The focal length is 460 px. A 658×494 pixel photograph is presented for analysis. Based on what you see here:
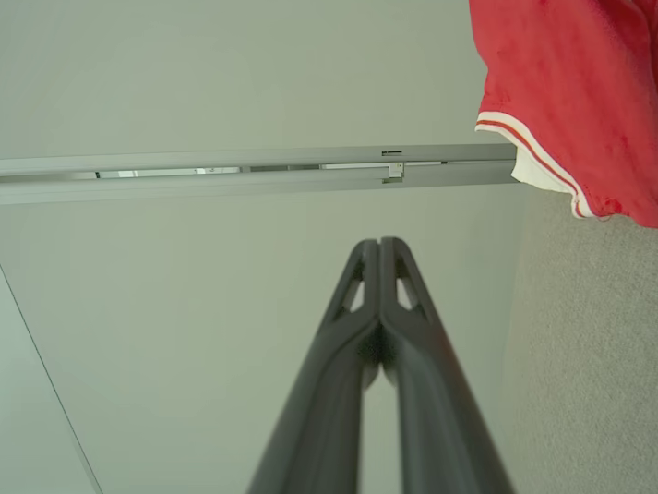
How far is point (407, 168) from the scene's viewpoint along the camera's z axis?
29.14 inches

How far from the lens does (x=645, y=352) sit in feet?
0.697

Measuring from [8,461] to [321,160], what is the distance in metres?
0.961

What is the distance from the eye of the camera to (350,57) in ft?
2.189

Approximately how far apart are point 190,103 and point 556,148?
0.601 m

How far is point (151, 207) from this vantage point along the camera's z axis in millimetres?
770

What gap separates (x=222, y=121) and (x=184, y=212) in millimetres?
169

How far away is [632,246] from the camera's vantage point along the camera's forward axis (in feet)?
0.698

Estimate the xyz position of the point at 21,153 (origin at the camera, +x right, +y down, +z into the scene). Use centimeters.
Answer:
(-47.7, -14.6, 72.8)

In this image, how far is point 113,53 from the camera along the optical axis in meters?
0.667

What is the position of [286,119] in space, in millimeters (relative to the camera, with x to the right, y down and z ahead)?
(-66, -200, 710)

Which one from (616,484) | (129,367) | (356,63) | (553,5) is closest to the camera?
(553,5)

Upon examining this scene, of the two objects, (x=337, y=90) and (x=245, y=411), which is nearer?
(x=337, y=90)

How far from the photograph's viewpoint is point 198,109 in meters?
0.703

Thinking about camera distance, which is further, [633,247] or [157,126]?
[157,126]

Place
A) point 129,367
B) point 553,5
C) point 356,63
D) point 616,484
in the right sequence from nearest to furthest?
point 553,5
point 616,484
point 356,63
point 129,367

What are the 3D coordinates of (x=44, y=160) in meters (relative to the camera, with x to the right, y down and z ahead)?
(-0.443, -0.136, 0.731)

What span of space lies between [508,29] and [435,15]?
471 mm

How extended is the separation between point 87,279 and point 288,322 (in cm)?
36.0

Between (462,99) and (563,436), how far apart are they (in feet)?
1.727

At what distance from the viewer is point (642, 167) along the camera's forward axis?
18.2 cm

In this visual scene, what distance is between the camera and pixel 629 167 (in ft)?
0.609

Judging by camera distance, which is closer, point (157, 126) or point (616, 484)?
point (616, 484)
